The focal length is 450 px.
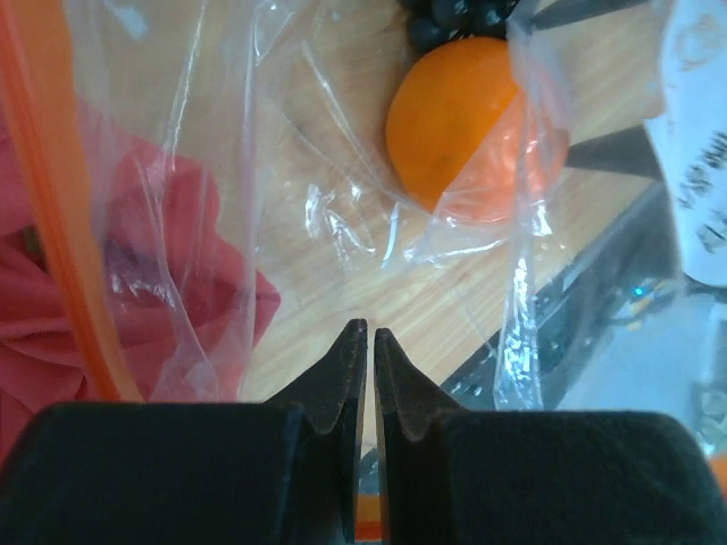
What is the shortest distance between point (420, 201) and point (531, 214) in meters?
0.137

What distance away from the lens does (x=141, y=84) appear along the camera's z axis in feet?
0.462

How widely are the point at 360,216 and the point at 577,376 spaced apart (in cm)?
30.0

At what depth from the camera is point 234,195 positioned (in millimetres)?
169

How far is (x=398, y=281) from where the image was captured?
0.236 metres

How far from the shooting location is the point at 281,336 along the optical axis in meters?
0.197

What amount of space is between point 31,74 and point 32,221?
40 millimetres

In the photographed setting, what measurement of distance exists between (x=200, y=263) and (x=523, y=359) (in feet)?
0.885

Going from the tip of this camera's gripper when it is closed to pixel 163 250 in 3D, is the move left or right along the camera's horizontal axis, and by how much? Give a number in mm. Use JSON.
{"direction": "left", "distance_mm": 68}

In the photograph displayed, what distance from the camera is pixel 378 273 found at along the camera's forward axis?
8.92 inches

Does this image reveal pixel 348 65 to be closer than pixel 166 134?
No

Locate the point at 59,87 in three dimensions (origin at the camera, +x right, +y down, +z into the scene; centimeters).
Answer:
(-8.7, -5.3, 12.3)

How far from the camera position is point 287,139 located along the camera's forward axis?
17.8 centimetres

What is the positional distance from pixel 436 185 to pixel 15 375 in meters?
0.159

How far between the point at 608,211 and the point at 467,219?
0.237 m

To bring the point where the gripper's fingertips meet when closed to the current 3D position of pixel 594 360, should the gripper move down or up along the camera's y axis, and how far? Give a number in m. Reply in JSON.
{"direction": "down", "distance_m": 0.062}

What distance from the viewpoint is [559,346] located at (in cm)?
37.5

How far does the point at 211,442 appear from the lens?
0.105 feet

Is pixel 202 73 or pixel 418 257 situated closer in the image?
pixel 202 73

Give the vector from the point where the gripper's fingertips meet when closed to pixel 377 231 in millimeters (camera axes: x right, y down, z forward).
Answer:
(4, -41, 70)

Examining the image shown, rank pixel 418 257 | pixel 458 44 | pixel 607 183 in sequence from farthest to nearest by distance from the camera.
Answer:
pixel 607 183
pixel 418 257
pixel 458 44

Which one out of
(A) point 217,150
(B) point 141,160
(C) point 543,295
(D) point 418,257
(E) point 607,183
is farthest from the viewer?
(E) point 607,183

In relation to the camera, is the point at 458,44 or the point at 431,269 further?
the point at 431,269

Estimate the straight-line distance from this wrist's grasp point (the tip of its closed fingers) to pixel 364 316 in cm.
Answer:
7.7

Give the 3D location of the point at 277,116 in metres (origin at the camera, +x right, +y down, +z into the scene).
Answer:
(-0.036, -0.063, 0.173)

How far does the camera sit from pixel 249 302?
17.3 centimetres

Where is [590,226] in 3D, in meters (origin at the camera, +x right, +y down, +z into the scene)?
(0.184, -0.042, 0.370)
